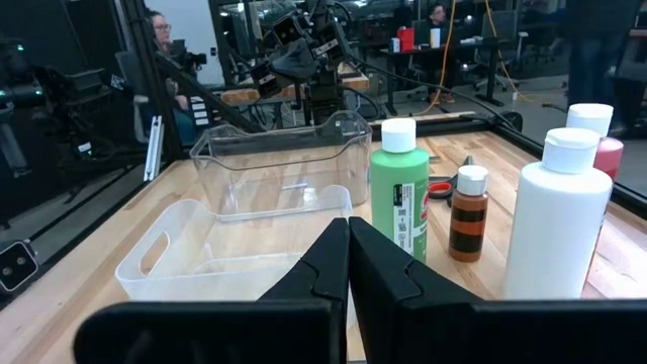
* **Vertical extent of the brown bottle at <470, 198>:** 9.8 cm.
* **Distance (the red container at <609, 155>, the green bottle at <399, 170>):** 15.7 cm.
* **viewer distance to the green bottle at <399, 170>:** 25.1 cm.
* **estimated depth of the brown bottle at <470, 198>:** 31.9 cm.
